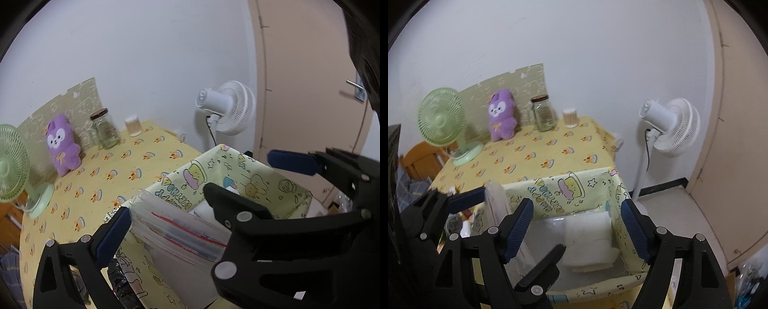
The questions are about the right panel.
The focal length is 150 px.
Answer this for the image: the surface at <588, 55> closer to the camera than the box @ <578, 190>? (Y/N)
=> N
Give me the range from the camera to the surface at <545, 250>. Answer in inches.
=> 7.3 inches
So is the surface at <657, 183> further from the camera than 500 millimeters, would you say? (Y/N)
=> Y
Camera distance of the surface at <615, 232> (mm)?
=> 183 millimeters
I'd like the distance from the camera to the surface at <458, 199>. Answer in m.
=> 0.108 meters
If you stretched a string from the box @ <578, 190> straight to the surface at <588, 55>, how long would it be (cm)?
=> 58.0 centimeters
